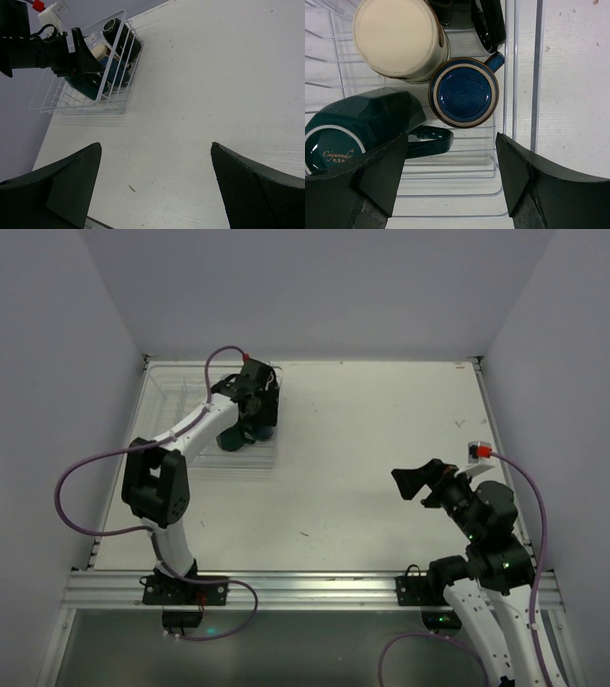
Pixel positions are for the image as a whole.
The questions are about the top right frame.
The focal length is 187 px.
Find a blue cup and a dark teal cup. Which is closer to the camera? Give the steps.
Blue cup: pixel (463, 93), depth ≈ 15.2 cm
Dark teal cup: pixel (362, 118), depth ≈ 12.8 cm
Comparison: 12.8 < 15.2
Closer: dark teal cup
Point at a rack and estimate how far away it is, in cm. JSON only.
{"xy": [538, 71], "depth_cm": 23.6}
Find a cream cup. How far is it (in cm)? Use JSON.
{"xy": [395, 38], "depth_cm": 13.7}
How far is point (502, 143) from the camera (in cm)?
12.6
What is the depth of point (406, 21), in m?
0.135
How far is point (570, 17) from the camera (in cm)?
21.9
